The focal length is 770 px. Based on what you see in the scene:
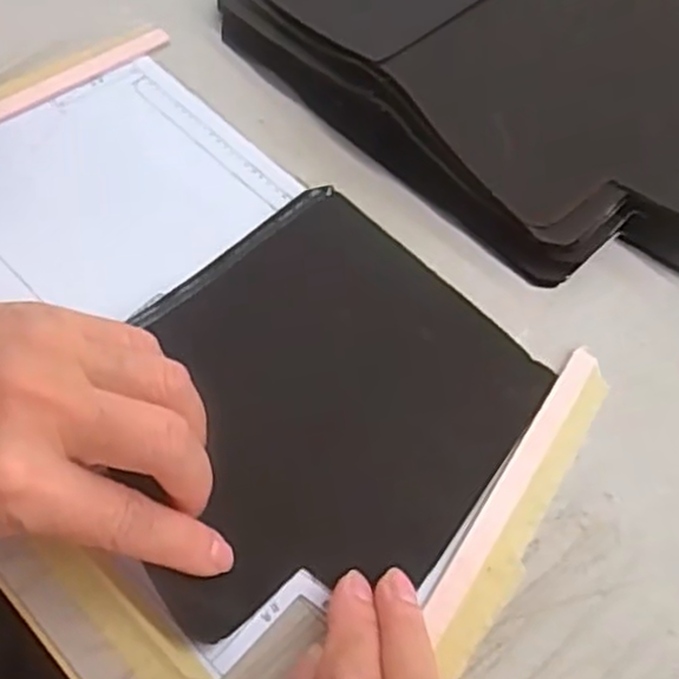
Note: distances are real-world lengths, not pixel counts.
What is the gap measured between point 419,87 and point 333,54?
44 mm

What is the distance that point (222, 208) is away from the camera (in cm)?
34.2

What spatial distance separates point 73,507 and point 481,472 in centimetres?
15.2

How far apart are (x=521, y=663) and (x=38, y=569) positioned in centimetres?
17.2

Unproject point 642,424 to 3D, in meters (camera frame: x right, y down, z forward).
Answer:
(0.122, 0.034, 0.323)

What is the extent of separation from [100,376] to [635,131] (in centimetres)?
27.0

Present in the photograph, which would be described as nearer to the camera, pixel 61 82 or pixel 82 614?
pixel 82 614

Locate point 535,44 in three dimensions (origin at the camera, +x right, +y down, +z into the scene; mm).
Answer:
(94, -142, 371)

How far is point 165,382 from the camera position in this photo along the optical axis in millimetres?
250

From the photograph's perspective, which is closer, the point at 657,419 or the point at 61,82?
the point at 657,419

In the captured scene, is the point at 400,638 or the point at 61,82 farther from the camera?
the point at 61,82

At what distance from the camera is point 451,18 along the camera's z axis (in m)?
0.363

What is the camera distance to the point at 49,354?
0.778 ft

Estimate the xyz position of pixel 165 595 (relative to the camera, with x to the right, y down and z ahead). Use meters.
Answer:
(-0.062, 0.090, 0.274)

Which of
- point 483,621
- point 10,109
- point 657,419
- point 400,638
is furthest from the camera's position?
point 10,109

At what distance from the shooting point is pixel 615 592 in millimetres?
293

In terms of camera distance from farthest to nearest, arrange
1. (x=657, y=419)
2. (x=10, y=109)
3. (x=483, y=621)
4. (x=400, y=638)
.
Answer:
(x=10, y=109) → (x=657, y=419) → (x=483, y=621) → (x=400, y=638)

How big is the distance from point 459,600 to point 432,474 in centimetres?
4.6

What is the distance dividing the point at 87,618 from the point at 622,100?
0.322 meters

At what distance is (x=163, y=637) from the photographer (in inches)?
10.60

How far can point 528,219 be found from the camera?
336 millimetres

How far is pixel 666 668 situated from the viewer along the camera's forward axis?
0.928 ft

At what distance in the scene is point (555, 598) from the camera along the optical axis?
0.948 feet
